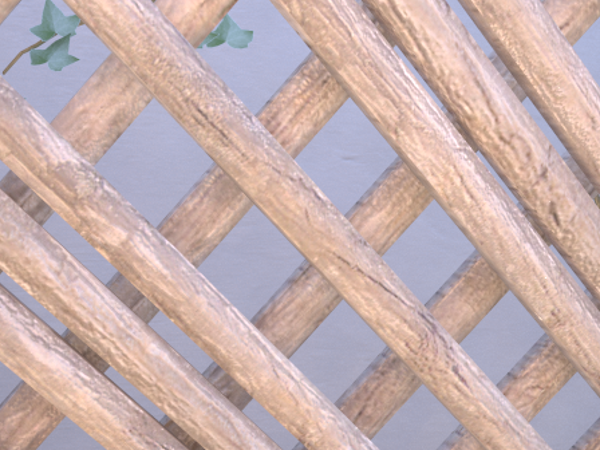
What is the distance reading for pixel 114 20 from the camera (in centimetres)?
62

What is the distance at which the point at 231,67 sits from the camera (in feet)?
6.91

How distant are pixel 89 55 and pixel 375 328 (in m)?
1.49

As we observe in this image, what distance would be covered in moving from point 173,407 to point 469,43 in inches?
10.1

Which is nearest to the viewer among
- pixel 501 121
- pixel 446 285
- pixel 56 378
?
pixel 56 378

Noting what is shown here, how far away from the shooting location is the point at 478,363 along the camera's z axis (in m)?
2.20

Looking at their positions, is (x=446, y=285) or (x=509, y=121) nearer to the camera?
(x=509, y=121)

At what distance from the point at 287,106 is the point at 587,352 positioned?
0.23 metres

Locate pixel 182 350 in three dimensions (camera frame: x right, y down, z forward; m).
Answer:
(-0.22, 0.23, 2.13)

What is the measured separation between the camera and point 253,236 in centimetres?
213

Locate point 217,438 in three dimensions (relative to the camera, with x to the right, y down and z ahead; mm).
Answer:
(-50, 119, 648)

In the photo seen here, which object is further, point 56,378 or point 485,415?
point 485,415

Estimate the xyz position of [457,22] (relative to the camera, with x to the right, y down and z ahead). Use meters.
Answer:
(0.09, -0.10, 0.67)

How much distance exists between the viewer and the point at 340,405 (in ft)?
2.43

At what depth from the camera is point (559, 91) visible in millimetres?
683

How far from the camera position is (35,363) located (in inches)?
24.4

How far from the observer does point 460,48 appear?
66 cm

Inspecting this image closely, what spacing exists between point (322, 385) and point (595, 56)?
0.77 m

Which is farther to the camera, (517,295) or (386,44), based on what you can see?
(517,295)

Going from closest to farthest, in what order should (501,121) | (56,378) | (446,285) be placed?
(56,378) < (501,121) < (446,285)

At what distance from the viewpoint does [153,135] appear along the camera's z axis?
2096mm

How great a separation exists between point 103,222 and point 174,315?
60mm

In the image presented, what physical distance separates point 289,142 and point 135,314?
0.46ft
